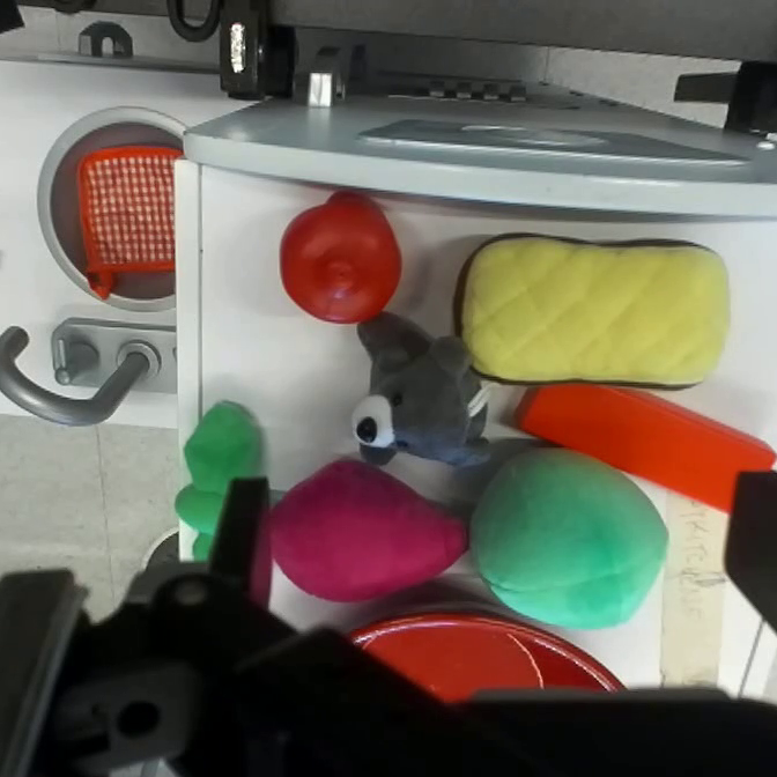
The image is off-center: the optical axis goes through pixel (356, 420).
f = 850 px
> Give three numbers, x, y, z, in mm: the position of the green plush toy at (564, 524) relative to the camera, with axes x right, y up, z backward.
(72, -36, -286)
